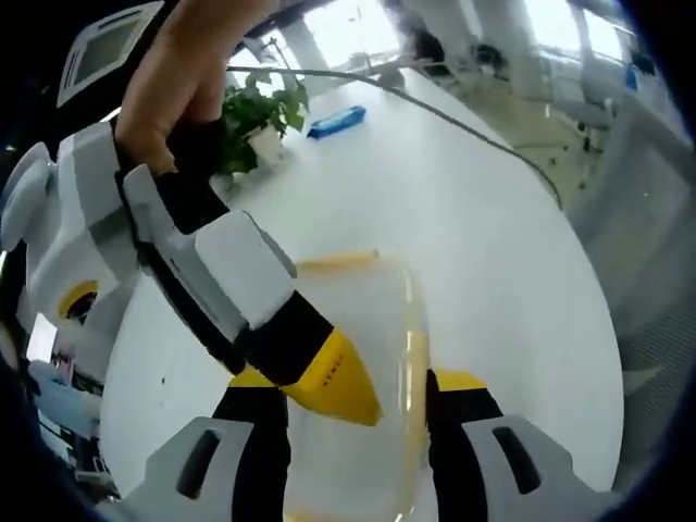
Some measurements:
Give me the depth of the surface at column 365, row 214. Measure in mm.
Its depth is about 295 millimetres.
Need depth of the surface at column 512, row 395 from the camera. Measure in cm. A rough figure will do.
The surface at column 512, row 395 sits about 12 centimetres away.
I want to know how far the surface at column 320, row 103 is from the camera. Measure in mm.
Depth: 1067 millimetres.
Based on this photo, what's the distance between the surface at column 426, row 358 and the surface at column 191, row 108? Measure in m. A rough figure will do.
Just about 0.22 metres.
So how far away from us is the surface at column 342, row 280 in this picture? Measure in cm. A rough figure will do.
The depth is 24 centimetres.
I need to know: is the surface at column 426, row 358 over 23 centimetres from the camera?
No.
